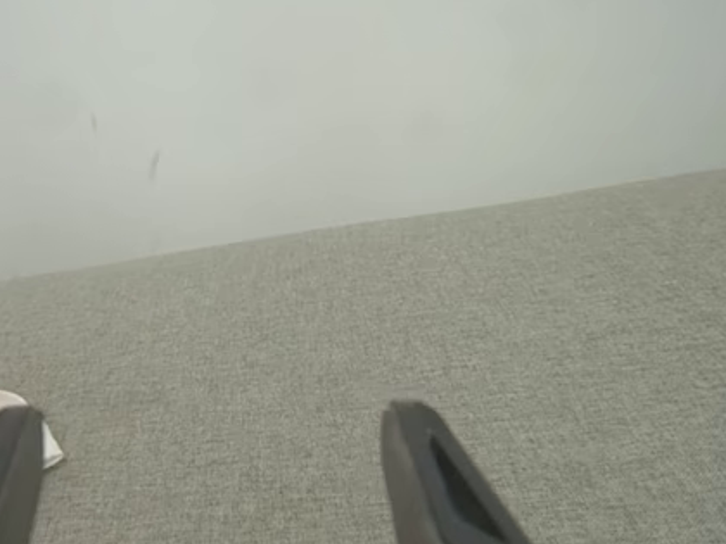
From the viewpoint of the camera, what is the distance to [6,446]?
0.305 feet

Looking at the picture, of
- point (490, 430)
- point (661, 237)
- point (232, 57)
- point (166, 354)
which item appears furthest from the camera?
point (232, 57)

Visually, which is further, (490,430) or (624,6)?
(624,6)

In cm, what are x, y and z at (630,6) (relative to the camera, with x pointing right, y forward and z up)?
(15.0, 53.6, 14.9)

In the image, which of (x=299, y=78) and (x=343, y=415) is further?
(x=299, y=78)

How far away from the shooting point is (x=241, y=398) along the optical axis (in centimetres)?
27.5

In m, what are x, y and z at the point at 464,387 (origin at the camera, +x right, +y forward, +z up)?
(0.032, 0.271, -0.037)

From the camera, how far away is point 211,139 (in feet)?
1.789

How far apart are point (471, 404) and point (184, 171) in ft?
1.119

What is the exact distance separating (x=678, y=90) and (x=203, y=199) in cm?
29.8

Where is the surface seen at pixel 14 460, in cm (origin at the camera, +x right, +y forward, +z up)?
(-4.0, 9.1, -2.1)

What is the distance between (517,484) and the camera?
0.229 meters

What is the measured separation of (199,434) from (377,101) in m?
0.331

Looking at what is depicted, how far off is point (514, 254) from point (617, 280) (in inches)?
1.77

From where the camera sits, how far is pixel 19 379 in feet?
0.992

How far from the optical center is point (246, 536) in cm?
21.8

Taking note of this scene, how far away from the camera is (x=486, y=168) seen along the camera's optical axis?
0.569 m

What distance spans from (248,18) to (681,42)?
254 millimetres

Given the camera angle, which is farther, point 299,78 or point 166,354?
point 299,78

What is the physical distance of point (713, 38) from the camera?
547 mm

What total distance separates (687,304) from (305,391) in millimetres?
137

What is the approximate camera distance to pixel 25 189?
21.52 inches

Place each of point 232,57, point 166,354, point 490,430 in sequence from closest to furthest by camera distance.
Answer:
1. point 490,430
2. point 166,354
3. point 232,57
